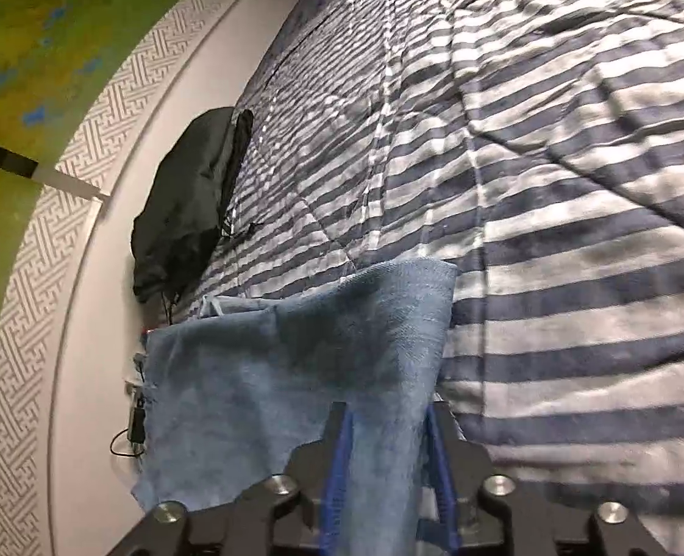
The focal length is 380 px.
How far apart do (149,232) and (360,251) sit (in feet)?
1.49

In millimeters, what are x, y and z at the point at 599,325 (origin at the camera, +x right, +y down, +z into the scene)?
(76, 13, 92)

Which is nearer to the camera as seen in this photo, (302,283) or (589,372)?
(589,372)

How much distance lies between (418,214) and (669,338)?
4.88 inches

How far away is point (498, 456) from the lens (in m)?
0.10

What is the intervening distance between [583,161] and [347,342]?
0.12 metres

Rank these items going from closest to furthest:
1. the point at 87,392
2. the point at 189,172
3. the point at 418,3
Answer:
the point at 418,3 < the point at 189,172 < the point at 87,392

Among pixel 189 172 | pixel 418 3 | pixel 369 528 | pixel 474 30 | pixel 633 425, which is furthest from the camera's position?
pixel 189 172

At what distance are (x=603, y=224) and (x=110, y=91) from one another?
961 mm

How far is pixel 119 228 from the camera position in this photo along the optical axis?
710mm

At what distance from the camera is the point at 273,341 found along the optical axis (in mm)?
202

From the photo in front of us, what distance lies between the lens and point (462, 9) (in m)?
0.21

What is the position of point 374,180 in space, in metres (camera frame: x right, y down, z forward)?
(0.018, -0.058, 0.219)

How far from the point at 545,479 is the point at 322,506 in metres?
0.07

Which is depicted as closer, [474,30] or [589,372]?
[589,372]

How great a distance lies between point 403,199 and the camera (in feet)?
0.62

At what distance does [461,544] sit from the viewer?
0.185 feet

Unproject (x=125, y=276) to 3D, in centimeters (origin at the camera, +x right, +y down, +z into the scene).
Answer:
(-46.6, -1.4, 71.2)

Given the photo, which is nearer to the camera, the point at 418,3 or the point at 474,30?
the point at 474,30

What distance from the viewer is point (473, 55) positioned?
18.1 centimetres

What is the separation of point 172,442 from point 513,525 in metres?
0.34

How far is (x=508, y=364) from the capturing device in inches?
4.42

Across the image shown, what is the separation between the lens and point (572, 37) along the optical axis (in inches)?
5.09
